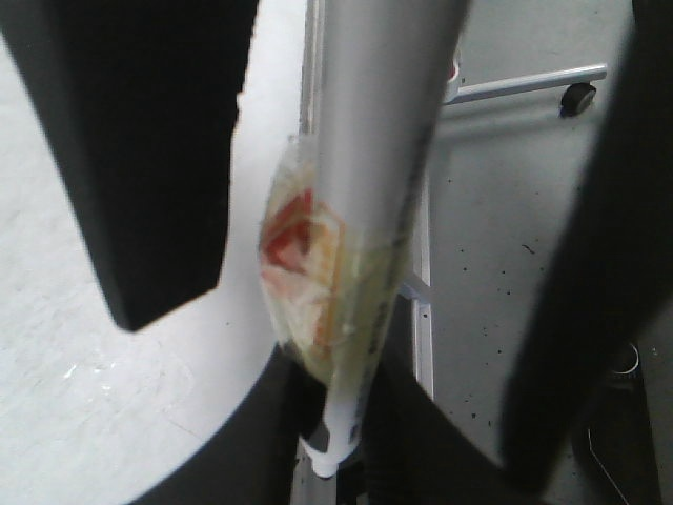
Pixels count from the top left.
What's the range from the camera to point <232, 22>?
8.4 cm.
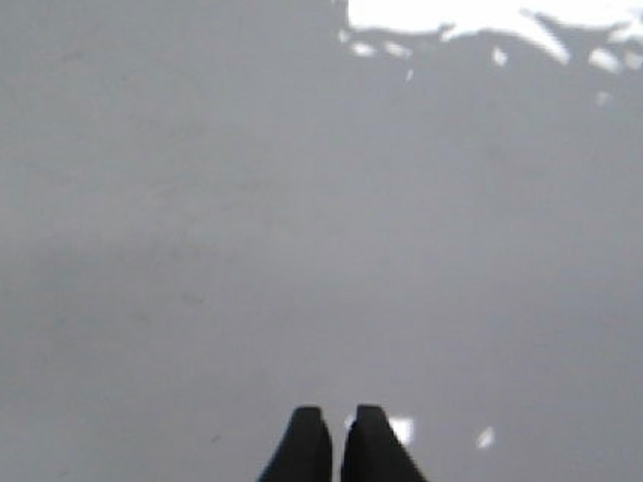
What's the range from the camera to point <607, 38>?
21.5 cm.
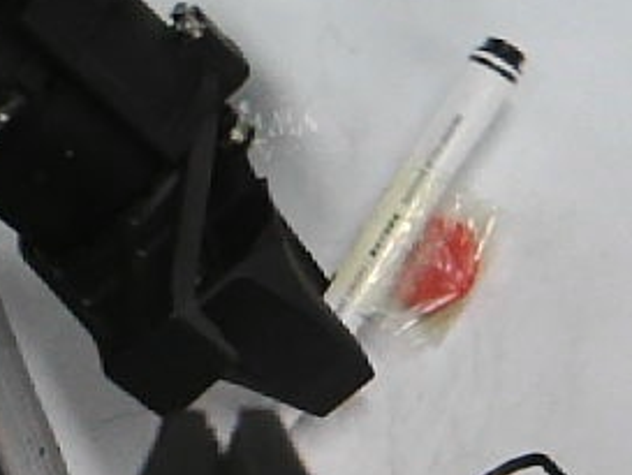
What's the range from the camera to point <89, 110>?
24.5 cm.
